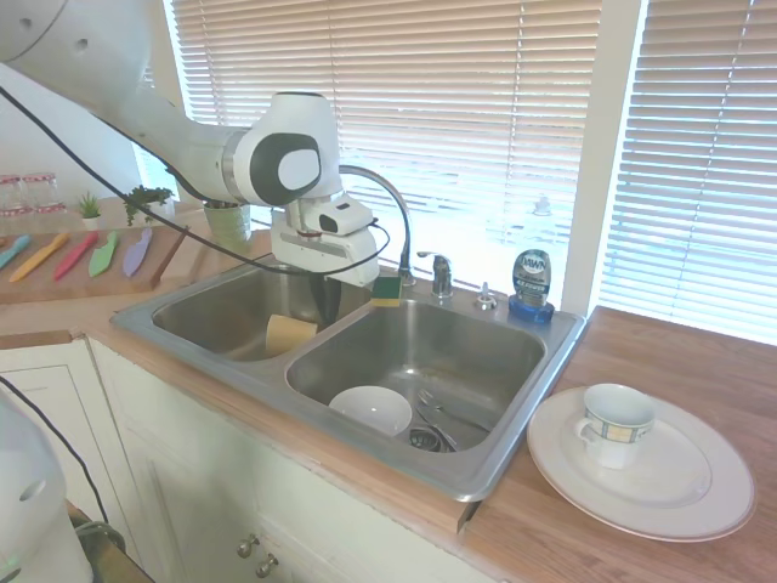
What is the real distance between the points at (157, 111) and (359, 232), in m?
0.282
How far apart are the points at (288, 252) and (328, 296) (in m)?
0.097
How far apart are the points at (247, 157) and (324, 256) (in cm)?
19.9
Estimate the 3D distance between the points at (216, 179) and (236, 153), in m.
0.046
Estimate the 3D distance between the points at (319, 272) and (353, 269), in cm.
8.9
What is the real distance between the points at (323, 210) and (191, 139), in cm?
18.4
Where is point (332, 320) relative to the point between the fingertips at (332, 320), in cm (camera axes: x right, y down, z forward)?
0.2, -0.1, -1.3
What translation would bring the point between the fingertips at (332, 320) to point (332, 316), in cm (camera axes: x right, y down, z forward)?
0.2, -0.7, -1.7
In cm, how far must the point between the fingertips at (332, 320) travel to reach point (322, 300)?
4.2
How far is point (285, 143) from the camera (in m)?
0.557
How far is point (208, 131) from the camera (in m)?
0.599
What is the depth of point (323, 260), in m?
0.710
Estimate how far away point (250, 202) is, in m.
0.586
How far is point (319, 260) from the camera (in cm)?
71.5
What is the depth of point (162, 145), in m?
0.552
